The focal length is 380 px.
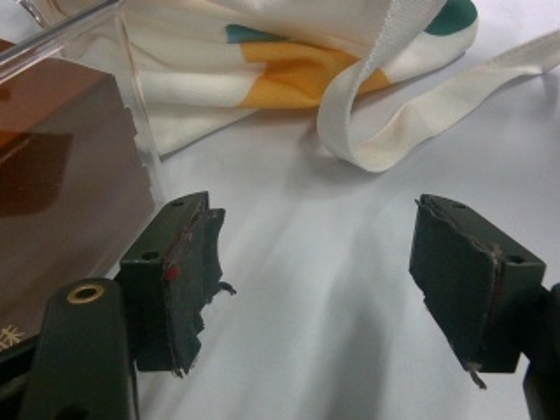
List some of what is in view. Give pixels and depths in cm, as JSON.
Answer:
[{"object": "brown box", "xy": [4, 217], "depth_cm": 8.0}]

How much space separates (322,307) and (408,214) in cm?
5.5

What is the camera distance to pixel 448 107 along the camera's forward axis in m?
0.190

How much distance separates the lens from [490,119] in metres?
0.194

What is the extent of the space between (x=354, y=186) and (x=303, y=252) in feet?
0.133

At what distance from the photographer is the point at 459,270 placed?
7.9 cm

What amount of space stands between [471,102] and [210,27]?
0.443ft

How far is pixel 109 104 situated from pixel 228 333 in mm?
74

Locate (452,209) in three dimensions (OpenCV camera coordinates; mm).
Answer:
(41, 0, 90)

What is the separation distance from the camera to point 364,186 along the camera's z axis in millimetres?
160

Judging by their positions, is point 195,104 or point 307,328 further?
point 195,104

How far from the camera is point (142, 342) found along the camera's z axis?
69mm

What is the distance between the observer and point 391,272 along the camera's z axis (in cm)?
13.4

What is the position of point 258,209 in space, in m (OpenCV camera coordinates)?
(-0.009, 0.000, 0.148)

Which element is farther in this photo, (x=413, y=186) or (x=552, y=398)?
(x=413, y=186)

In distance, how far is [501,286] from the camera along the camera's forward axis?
0.068m

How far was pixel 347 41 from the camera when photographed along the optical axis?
0.512ft
